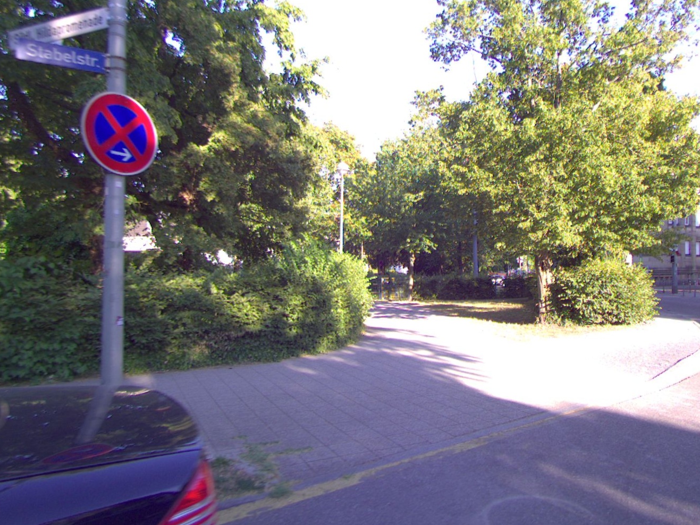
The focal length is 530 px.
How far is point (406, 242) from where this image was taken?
1006 inches

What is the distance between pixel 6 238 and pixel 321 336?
1943 cm

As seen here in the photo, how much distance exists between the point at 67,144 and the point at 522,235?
11.3m

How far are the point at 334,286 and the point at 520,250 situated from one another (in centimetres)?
507

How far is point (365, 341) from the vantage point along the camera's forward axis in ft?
36.2

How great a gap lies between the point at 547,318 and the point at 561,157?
444cm

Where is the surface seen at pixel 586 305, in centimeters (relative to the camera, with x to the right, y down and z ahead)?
(601, 105, 1305)

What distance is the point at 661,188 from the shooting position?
1236cm

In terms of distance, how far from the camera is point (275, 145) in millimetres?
10527

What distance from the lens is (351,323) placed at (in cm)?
1178

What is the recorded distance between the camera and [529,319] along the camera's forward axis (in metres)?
15.0

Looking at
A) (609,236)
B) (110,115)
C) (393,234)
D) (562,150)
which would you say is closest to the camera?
(110,115)

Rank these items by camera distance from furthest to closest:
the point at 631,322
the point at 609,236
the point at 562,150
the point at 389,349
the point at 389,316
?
1. the point at 389,316
2. the point at 631,322
3. the point at 609,236
4. the point at 562,150
5. the point at 389,349

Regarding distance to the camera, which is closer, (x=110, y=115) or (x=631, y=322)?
(x=110, y=115)

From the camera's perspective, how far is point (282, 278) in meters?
10.7

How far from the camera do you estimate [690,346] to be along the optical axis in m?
9.71

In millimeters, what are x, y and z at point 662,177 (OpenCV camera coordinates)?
(7565, -1976, 12309)

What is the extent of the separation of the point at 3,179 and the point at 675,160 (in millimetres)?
13804

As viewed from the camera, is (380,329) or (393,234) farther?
(393,234)

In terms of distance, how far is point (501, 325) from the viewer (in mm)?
13984

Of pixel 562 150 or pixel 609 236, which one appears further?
pixel 609 236

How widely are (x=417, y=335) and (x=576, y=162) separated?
239 inches

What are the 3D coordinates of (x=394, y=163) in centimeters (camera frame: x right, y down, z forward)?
(228, -484, 2677)
